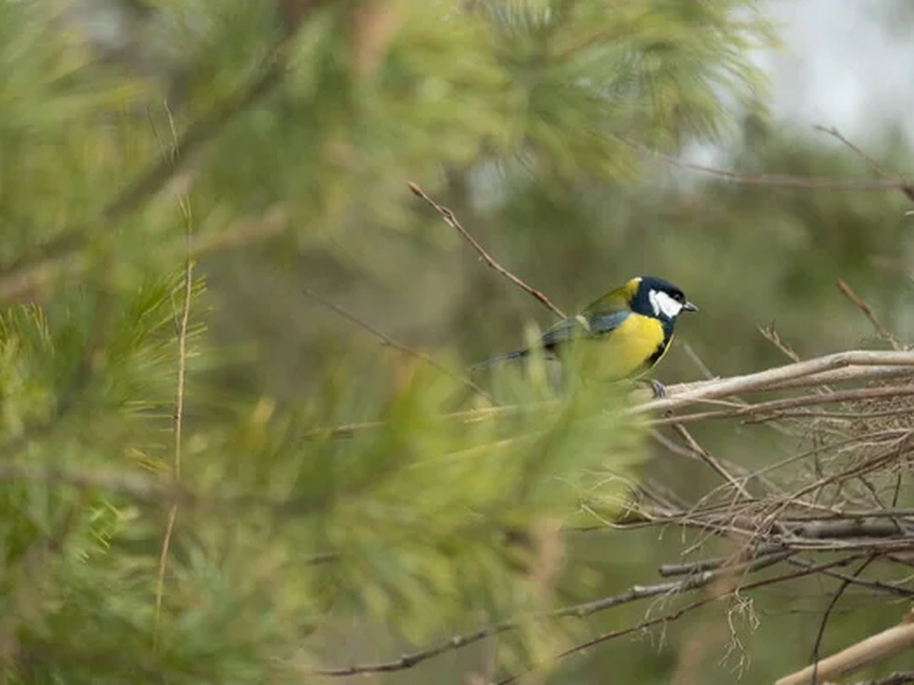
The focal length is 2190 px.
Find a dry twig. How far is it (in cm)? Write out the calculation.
Pixel: (483, 253)
Edge pixels: (407, 184), (565, 319)
Size in the image = sqrt((565 - 407)^2 + (319 - 184)^2) = 208 px
Real size: about 11.7 cm
Distance from the camera = focal length * real size / size in the image = 2190 * 11.7 / 208 = 123.2 cm
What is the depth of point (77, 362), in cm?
85.1
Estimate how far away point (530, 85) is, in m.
1.280
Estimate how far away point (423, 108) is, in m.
0.880
